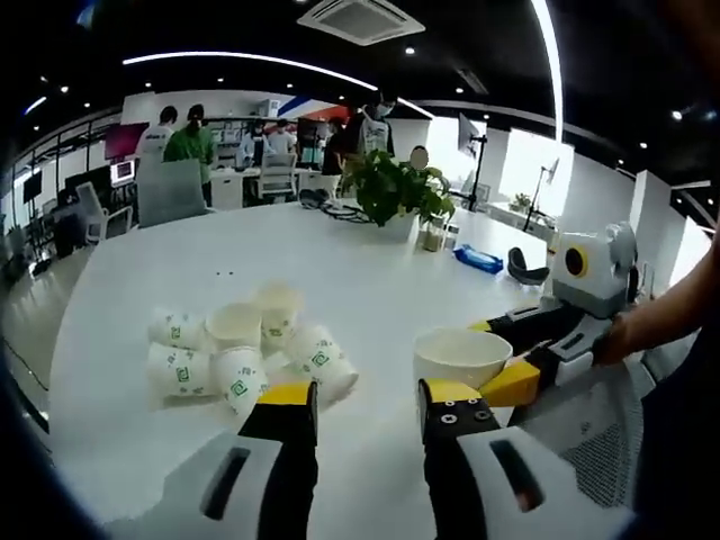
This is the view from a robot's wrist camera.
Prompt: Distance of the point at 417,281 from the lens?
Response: The camera is 23.3 in from the point at 417,281.

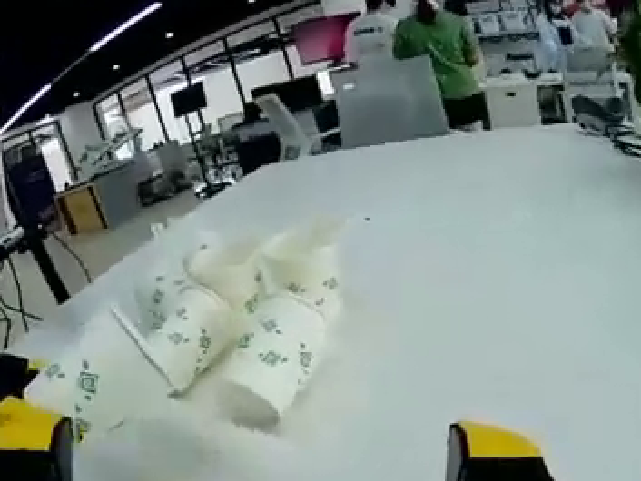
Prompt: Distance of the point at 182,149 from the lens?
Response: The camera is 201.6 in from the point at 182,149.

